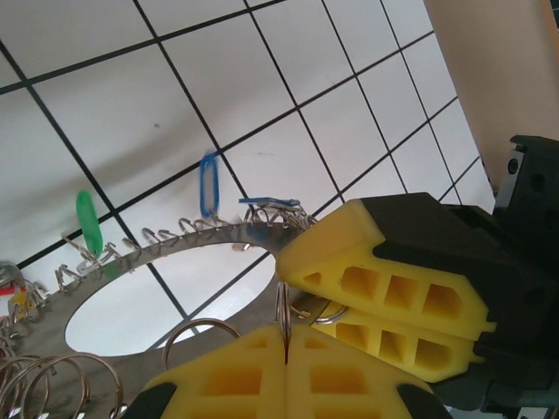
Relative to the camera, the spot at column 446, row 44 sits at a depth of 52.4 cm.
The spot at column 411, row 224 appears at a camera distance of 11.1 cm.
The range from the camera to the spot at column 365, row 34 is 42.4 cm.
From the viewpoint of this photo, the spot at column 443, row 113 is 50.6 cm away.
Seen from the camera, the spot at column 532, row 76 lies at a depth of 52.4 cm.
